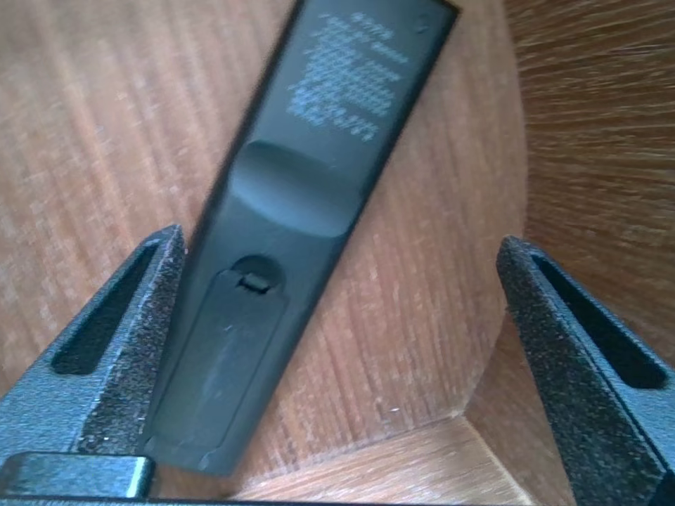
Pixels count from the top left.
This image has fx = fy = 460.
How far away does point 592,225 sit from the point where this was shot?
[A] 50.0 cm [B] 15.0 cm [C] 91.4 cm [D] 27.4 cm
[B] 15.0 cm
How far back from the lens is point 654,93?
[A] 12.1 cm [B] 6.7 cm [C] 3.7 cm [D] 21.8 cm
[A] 12.1 cm
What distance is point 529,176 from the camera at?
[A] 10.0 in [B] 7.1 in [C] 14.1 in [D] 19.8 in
[B] 7.1 in
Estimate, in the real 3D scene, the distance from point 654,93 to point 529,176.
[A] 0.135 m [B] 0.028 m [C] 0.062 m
[C] 0.062 m
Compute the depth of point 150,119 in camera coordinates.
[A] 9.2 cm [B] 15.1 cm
[B] 15.1 cm
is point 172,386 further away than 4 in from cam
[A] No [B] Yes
[B] Yes
